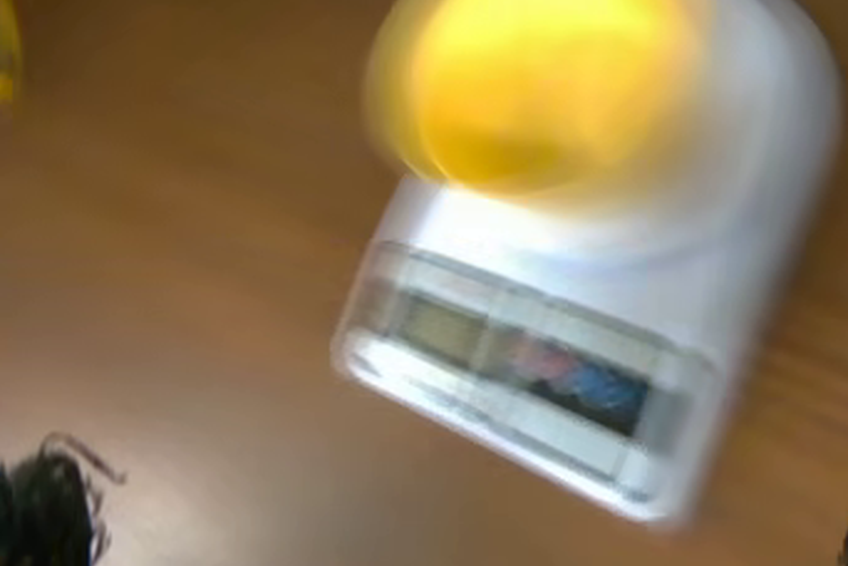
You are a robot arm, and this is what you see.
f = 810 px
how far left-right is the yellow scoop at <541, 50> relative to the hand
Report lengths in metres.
Right: 0.025m.

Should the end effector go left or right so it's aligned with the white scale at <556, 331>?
Right.

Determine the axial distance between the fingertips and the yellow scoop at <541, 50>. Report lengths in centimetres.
Roughly 28.1cm.

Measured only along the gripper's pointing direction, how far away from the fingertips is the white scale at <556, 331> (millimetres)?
Roughly 199mm.

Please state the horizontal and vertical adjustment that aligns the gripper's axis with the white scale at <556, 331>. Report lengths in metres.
Right: 0.028m, down: 0.106m.

